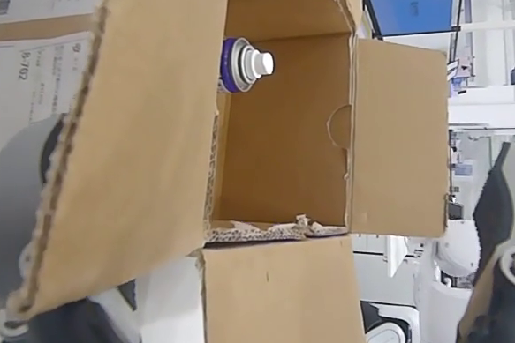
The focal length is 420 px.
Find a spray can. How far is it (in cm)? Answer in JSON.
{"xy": [244, 69], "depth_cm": 34.7}
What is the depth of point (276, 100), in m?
0.497
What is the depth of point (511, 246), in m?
0.086
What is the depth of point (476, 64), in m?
6.219
